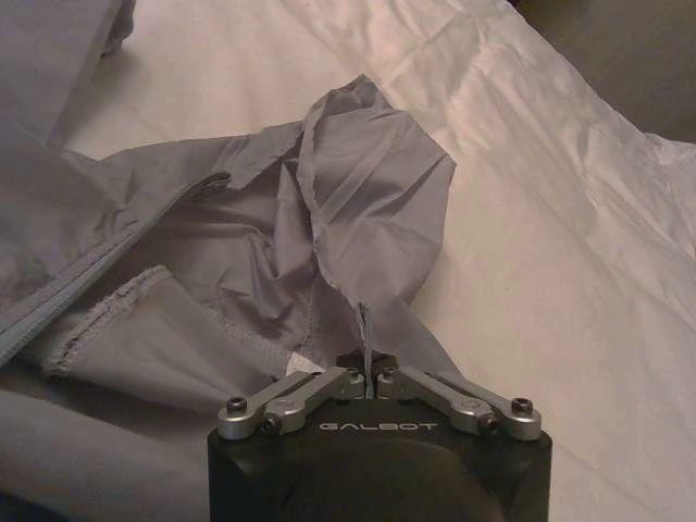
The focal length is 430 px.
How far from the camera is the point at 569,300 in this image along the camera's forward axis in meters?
0.444

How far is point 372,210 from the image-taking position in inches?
12.56

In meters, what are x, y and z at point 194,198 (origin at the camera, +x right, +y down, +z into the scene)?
(-0.090, -0.040, 0.258)

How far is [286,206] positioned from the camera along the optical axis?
30.0 centimetres

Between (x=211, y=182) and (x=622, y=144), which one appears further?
(x=622, y=144)

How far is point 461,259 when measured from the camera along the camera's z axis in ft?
1.329

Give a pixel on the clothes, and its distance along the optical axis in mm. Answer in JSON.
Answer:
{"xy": [359, 196], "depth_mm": 320}

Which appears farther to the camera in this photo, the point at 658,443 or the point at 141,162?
the point at 658,443

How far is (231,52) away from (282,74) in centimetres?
4.8

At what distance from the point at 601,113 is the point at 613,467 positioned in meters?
1.058

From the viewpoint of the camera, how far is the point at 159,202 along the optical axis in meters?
0.220

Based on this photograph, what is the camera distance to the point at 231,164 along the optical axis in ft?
0.995

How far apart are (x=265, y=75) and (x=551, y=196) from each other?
16.25 inches

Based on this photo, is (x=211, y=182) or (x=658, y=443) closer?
(x=211, y=182)

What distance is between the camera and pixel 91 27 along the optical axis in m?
0.265

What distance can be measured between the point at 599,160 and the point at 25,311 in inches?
37.02

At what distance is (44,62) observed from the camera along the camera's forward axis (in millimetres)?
241

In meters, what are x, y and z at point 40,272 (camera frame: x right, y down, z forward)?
(-0.120, 0.003, 0.168)
